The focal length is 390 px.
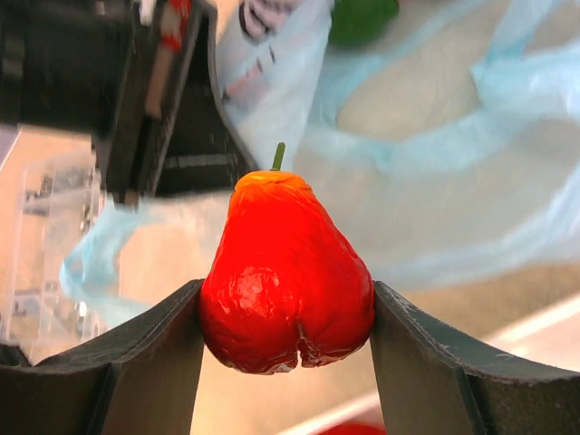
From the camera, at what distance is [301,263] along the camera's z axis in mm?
113

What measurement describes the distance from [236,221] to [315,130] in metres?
0.233

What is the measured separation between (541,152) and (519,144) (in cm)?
1.5

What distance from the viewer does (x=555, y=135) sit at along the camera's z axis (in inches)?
10.29

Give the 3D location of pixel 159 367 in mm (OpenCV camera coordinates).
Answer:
(-30, 34, 88)

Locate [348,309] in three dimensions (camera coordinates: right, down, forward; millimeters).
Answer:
(17, 27, 113)

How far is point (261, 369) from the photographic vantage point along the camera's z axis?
112 millimetres

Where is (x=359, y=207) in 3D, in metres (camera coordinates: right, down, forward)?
(0.055, -0.007, 0.311)

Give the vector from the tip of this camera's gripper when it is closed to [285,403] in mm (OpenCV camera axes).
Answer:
(-3, 119, 161)

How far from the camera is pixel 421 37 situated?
1.032ft

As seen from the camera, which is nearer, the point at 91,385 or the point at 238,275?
the point at 91,385

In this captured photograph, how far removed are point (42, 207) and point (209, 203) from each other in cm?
31.8

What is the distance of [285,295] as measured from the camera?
0.353 feet

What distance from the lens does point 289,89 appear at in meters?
0.215

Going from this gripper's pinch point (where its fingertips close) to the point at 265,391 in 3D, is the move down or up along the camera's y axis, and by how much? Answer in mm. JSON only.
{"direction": "down", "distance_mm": 114}

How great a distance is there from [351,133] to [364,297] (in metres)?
0.230

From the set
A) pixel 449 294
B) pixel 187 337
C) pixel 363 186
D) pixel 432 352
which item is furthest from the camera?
pixel 363 186

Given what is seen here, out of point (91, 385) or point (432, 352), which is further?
point (432, 352)

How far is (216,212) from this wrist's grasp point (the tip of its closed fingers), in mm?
111

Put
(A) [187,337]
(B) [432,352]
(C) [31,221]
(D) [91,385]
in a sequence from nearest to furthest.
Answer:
1. (D) [91,385]
2. (B) [432,352]
3. (A) [187,337]
4. (C) [31,221]

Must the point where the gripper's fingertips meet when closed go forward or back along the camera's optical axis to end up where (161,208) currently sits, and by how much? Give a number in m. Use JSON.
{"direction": "forward", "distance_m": 0.075}

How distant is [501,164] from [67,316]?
1.381 feet

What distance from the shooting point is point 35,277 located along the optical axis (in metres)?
0.431

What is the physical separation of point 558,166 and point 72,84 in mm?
284

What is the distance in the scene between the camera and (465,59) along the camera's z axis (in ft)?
0.972

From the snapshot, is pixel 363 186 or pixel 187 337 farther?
pixel 363 186

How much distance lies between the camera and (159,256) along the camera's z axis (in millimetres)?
389
